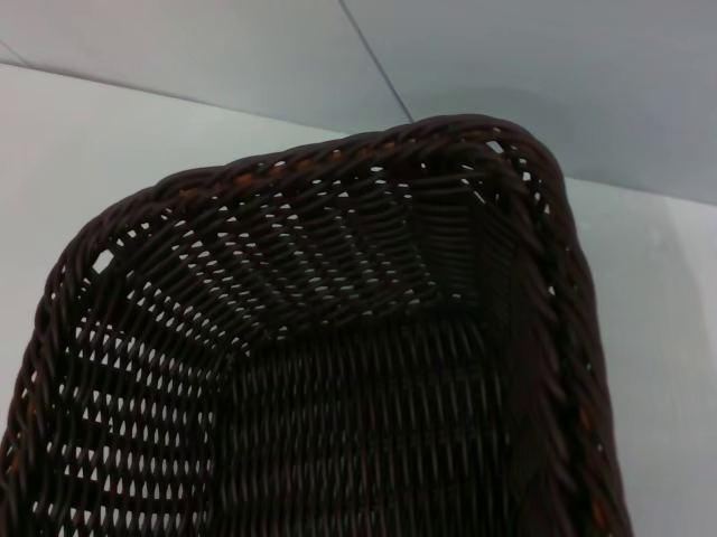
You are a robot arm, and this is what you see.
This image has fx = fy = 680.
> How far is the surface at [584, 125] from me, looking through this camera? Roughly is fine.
around 27 cm
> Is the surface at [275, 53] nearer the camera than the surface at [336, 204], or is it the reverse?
the surface at [336, 204]
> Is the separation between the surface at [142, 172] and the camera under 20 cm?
no
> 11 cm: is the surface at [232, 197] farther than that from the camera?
yes
